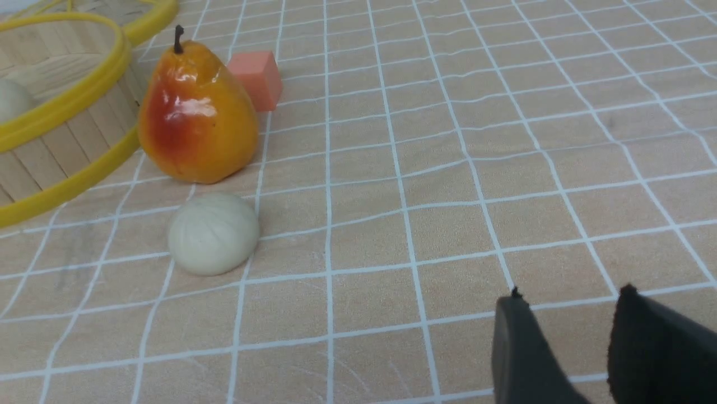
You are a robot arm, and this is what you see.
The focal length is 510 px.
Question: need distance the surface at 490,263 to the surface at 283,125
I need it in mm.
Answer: 211 millimetres

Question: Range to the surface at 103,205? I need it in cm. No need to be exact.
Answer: 36 centimetres

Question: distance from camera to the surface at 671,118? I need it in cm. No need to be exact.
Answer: 35 centimetres

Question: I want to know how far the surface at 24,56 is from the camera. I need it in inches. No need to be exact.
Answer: 19 inches

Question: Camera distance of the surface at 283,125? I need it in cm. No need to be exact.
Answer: 41 centimetres

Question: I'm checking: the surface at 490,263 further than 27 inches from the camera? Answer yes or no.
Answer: No

